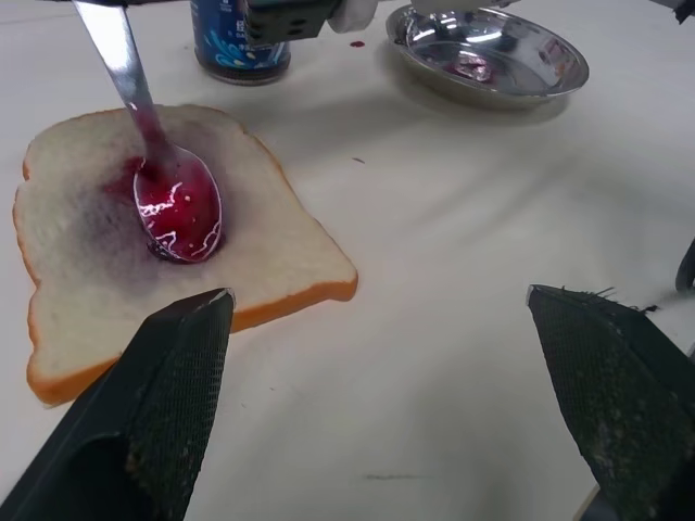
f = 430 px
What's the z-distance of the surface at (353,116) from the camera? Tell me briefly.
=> Somewhere near 259 mm.
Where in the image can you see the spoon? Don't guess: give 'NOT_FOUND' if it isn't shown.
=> (163,183)
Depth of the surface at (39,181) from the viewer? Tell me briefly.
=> 172 mm.
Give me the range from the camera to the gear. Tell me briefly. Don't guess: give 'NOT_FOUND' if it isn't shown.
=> NOT_FOUND
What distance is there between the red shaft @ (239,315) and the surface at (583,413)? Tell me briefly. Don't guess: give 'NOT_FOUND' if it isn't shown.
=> NOT_FOUND
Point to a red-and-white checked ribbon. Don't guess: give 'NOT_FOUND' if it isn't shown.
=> NOT_FOUND
